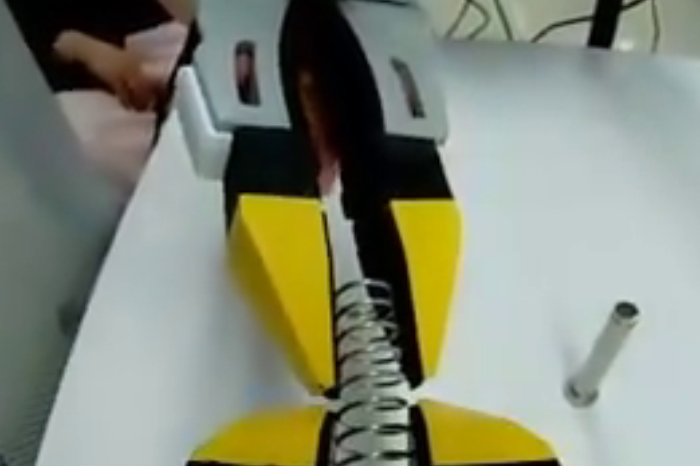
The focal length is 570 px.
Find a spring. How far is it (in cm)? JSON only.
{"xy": [374, 432], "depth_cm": 11.2}
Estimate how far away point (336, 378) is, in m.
0.125
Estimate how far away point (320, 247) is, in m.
0.137
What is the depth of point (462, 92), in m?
0.470
